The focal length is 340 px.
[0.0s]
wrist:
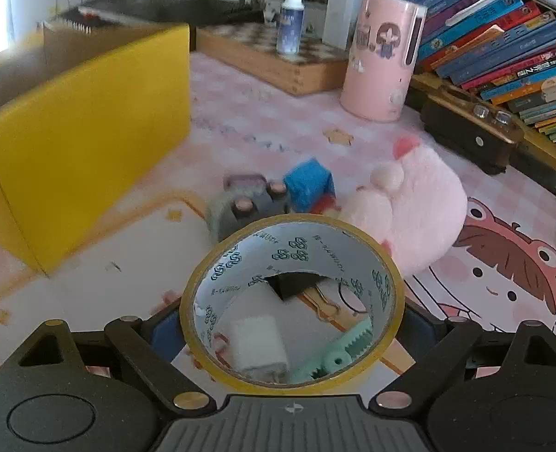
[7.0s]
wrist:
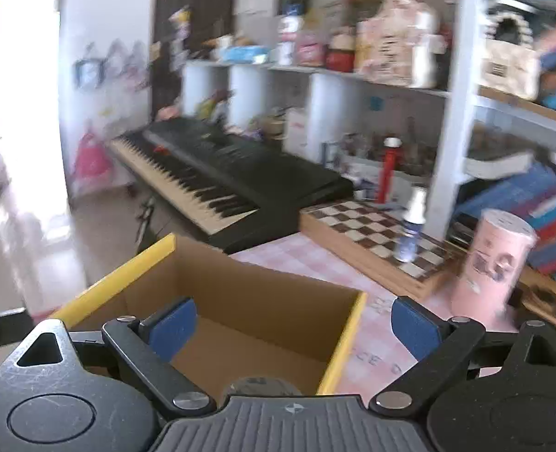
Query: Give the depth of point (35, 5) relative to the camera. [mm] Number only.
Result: 1566
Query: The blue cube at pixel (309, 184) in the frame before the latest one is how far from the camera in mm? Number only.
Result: 259
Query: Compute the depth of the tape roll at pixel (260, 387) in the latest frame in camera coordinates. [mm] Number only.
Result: 303
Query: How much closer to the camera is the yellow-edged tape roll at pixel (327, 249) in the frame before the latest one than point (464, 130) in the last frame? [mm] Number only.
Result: 333
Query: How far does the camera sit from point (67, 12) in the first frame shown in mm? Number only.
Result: 920
